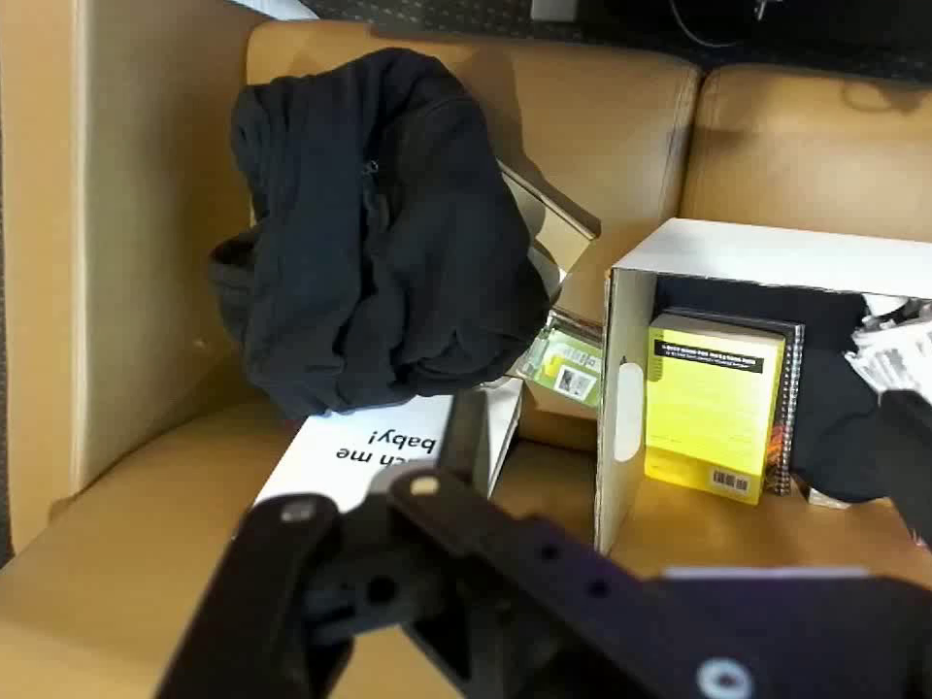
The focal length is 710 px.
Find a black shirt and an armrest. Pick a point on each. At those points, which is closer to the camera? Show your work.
Black shirt: at (375, 251), depth: about 71.3 cm
Armrest: at (162, 244), depth: about 80.7 cm
Comparison: 71.3 < 80.7
Answer: black shirt
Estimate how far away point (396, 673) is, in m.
0.606
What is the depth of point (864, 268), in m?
0.631
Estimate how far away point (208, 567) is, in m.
0.696
